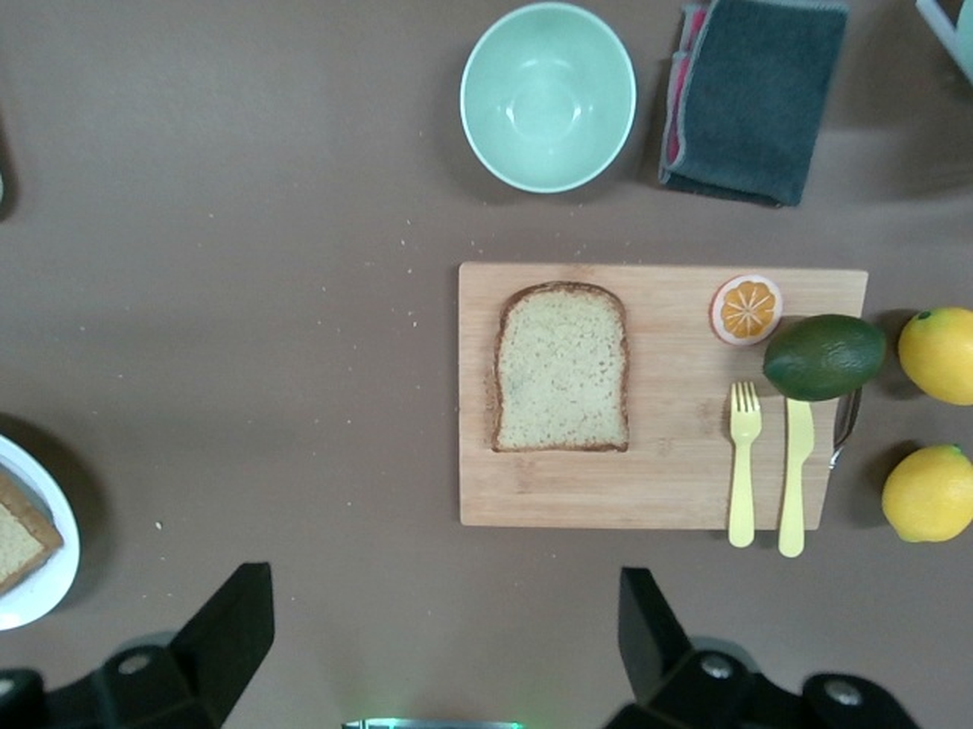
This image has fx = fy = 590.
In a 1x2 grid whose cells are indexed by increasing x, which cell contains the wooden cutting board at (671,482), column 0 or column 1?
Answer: column 1
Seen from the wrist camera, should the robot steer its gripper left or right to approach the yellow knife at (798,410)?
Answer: right
